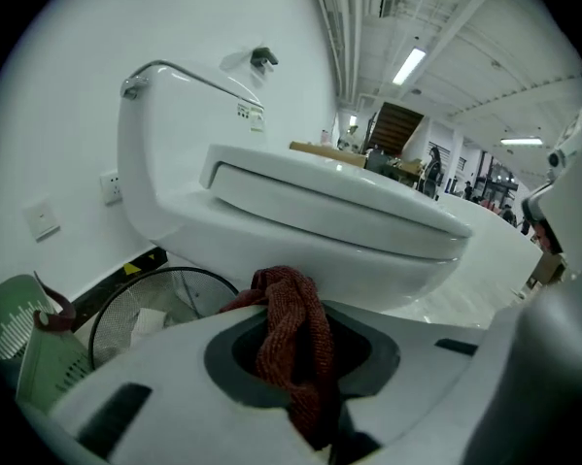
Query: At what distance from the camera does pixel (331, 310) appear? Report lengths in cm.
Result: 8.5 centimeters.
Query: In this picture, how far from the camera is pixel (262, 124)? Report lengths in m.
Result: 0.400 meters.
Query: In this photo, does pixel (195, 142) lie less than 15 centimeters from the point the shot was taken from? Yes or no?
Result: No.
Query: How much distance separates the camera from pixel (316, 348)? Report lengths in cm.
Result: 6.5 centimeters.
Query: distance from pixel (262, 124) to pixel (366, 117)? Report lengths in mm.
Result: 5221 millimeters.
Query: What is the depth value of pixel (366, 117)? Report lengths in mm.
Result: 3584 millimeters.
